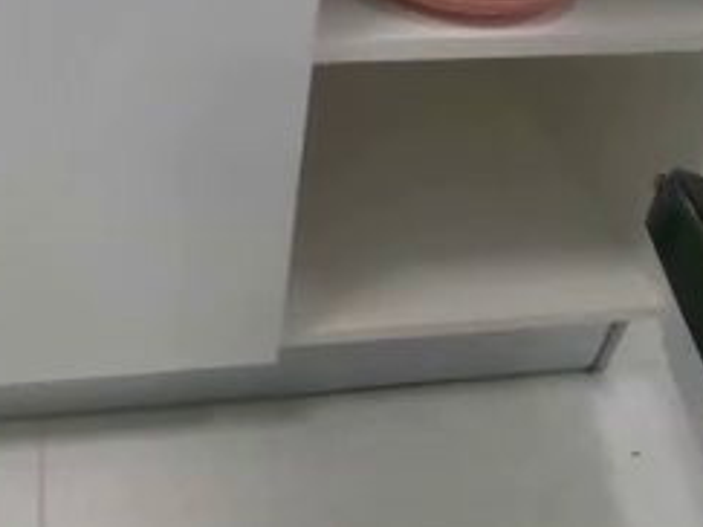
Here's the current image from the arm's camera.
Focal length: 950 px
Straight-line distance, the surface at (x=501, y=279) to the surface at (x=516, y=487): 19.2cm.
The surface at (x=620, y=24) sits 72.3cm from the camera.
The vector from the surface at (x=247, y=383) to the surface at (x=227, y=169) has a length of 30.0cm.
The estimated depth of the surface at (x=501, y=279) from the camera is 91.8cm.
Seen from the camera, the surface at (x=536, y=68) lies at a depth of 108.7cm.
The surface at (x=516, y=487) appears at a camera distance of 88.7cm.
